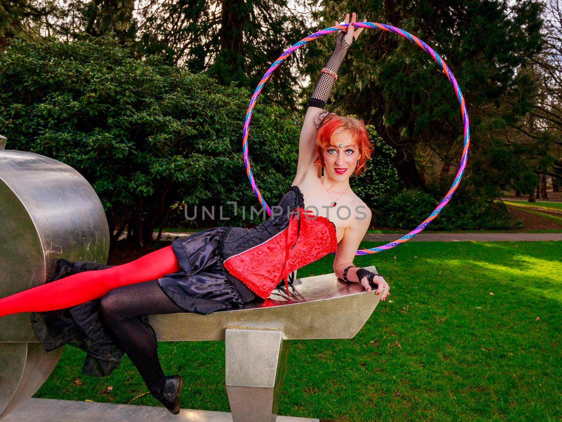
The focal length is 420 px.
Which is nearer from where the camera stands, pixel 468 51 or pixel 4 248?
pixel 4 248

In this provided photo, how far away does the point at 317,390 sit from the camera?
3.52 m

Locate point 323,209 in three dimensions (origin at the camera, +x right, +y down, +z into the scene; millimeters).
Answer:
(272, -8, 2692)

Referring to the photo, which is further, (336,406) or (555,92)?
(555,92)

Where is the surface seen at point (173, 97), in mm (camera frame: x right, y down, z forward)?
(-1513, -1601, 5866)

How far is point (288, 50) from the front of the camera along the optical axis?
3.29m

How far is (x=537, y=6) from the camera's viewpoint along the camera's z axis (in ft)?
40.4

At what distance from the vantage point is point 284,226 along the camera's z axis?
254 cm

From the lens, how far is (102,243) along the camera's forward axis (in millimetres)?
2645

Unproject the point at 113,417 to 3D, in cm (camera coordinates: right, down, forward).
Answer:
(-115, 142, 284)

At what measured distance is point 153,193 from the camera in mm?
6635

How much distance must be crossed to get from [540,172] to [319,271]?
10904mm

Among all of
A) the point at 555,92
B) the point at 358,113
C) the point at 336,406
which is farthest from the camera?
the point at 555,92

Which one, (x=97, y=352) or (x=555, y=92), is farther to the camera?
(x=555, y=92)

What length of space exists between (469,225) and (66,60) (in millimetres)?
12045

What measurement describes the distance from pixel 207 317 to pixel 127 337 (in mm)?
423

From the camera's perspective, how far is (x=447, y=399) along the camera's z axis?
3406 mm

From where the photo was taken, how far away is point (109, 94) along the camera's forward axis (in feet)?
18.1

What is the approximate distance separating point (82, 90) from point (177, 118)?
1303mm

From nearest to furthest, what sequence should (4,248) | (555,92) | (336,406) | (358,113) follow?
(4,248), (336,406), (358,113), (555,92)

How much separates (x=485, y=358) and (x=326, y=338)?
2.81 metres

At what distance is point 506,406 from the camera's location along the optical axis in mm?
3341

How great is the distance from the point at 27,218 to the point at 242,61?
8698 mm
